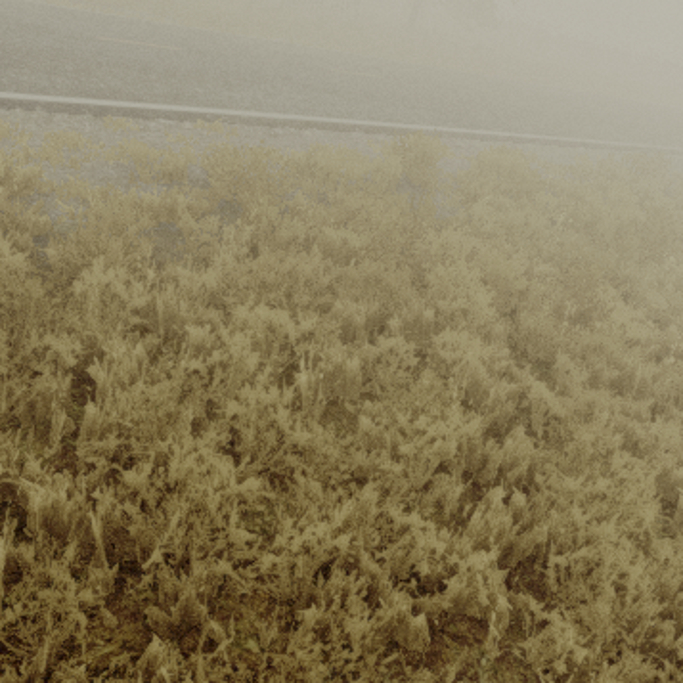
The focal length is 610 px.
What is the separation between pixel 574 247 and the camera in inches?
290

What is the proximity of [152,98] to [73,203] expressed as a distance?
12.3 feet

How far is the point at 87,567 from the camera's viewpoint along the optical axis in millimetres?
3222

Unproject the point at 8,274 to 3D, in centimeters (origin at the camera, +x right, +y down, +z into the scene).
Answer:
(-228, -48, 449)

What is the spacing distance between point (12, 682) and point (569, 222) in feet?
27.6

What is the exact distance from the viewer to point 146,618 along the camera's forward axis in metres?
3.10

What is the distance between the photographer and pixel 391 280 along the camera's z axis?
5.40m

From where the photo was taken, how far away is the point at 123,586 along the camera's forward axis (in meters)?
3.22

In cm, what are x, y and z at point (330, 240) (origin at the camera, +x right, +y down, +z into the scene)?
(-10, -104, 618)

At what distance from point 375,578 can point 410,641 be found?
1.12ft

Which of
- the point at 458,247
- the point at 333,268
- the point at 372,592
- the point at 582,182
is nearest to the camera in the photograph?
the point at 372,592

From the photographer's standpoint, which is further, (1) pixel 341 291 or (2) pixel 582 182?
(2) pixel 582 182

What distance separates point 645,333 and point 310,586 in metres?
4.44

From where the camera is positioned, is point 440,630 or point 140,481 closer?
point 140,481

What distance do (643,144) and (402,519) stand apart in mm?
16173

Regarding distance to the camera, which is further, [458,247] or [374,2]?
[374,2]

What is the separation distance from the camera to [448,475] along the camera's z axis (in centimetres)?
394

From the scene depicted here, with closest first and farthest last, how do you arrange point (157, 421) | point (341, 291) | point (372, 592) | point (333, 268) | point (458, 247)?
point (372, 592), point (157, 421), point (341, 291), point (333, 268), point (458, 247)

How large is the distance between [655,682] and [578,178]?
33.5ft

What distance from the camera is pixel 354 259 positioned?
5890 millimetres

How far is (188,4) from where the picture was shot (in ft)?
61.3
